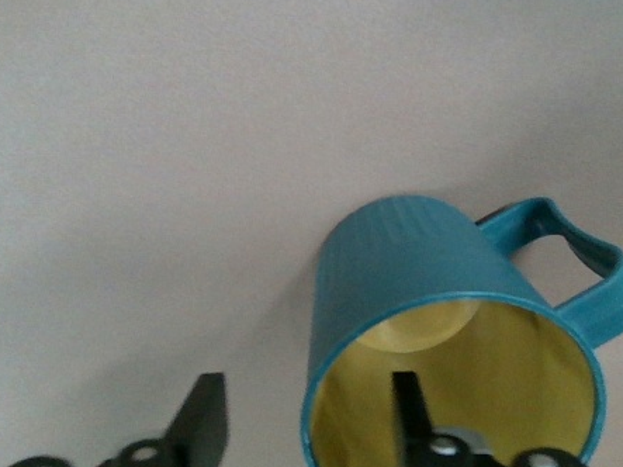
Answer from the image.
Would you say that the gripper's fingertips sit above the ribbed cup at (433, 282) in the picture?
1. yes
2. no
2
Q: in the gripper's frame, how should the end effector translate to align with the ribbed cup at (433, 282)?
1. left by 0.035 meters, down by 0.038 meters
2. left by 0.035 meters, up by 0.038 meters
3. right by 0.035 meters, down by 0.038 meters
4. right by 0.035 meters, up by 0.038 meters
4
